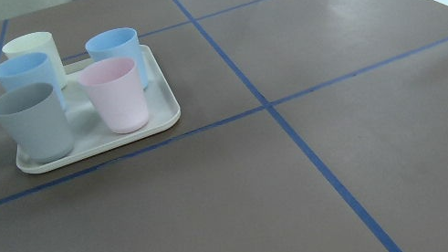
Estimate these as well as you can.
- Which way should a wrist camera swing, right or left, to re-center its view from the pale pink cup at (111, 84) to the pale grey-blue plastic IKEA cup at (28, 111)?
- Left.
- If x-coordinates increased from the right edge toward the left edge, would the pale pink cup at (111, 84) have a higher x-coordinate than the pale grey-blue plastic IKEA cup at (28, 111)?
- No.
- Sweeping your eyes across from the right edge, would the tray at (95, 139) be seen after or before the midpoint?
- After.
